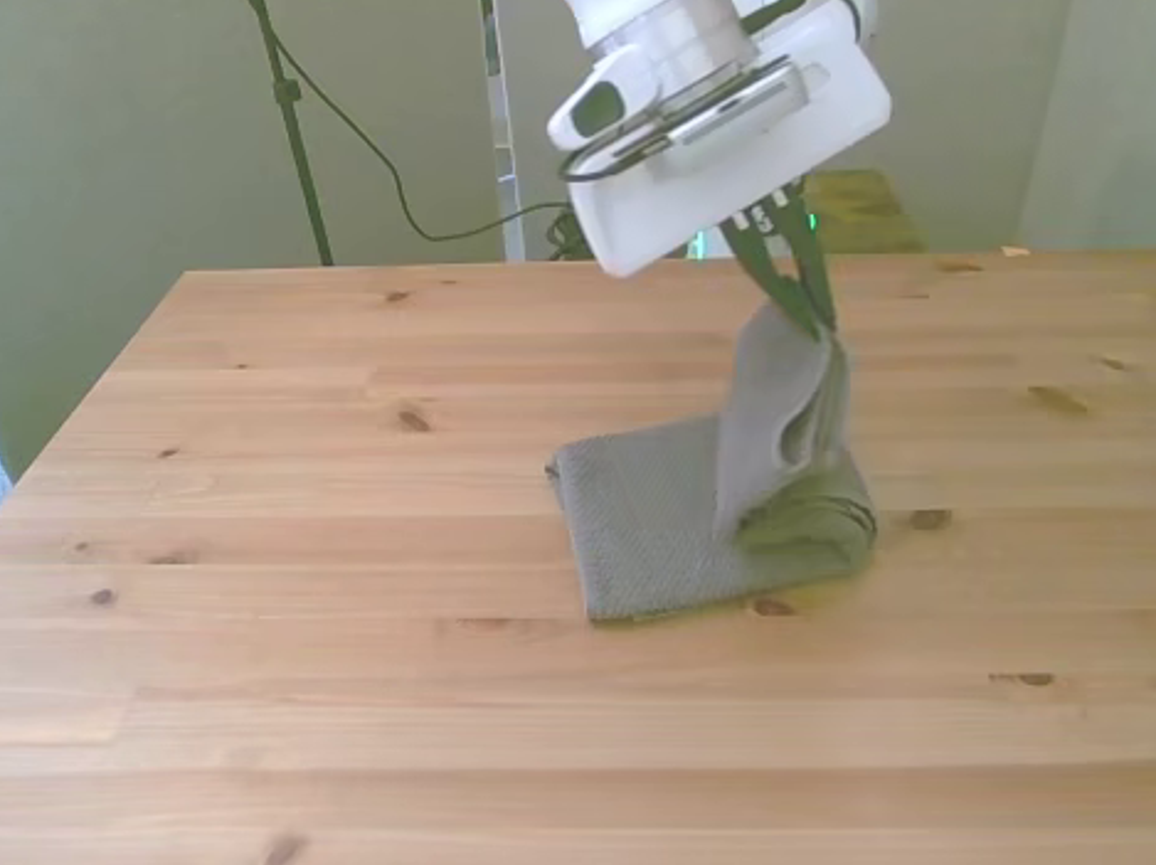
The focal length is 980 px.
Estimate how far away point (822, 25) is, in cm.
56.5
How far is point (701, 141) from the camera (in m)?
0.573
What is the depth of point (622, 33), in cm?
53.6
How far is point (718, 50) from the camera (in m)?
0.539
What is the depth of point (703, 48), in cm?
53.5
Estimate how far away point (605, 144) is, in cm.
55.6
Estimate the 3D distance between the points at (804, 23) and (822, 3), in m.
0.023
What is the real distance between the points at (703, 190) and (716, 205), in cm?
1.2
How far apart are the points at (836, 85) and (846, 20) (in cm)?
4.1
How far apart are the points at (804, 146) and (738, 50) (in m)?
0.072
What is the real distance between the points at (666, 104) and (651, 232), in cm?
7.4
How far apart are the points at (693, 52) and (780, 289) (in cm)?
15.5
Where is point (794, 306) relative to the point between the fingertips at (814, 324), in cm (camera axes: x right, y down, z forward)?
-1.5, -1.1, -1.5
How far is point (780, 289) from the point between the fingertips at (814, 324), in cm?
3.8
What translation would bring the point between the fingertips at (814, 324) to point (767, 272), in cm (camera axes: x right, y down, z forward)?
-3.3, -3.1, -2.2
